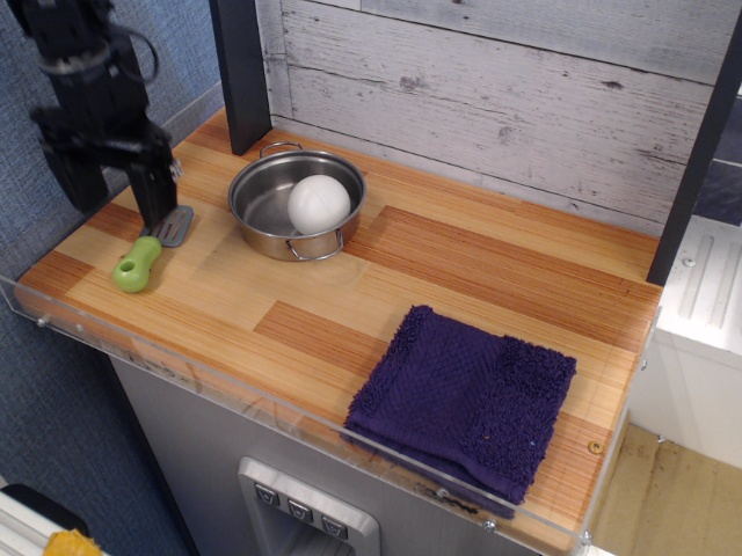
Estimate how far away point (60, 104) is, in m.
0.408
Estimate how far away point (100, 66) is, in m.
0.388
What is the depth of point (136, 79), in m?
0.425
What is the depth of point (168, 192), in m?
0.453
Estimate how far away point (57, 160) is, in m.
0.438
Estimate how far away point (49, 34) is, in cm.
37.5
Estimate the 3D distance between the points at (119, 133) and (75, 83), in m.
0.036
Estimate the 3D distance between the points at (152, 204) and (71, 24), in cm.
10.9
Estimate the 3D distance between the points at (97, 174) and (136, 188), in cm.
6.3
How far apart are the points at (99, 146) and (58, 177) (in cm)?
3.7
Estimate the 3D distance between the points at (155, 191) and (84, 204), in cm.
7.1
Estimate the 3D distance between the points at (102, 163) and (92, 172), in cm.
3.2
